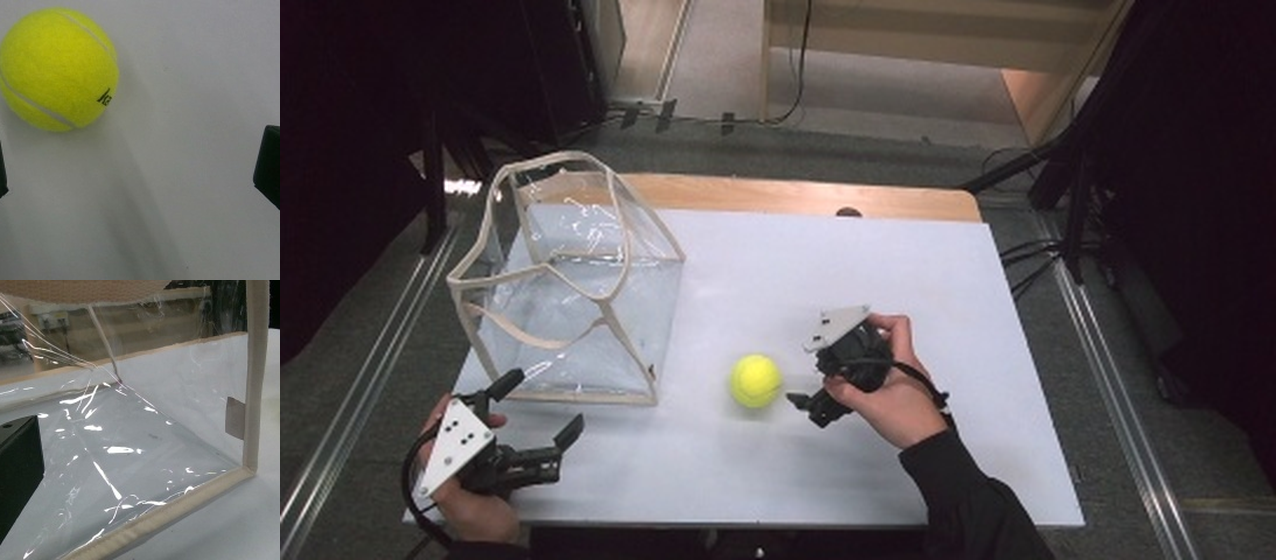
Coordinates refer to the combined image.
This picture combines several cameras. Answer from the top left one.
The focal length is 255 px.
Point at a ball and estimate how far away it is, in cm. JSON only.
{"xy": [57, 69], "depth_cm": 11.4}
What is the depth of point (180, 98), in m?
0.19
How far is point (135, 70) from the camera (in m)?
0.19
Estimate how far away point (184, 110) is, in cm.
18.6
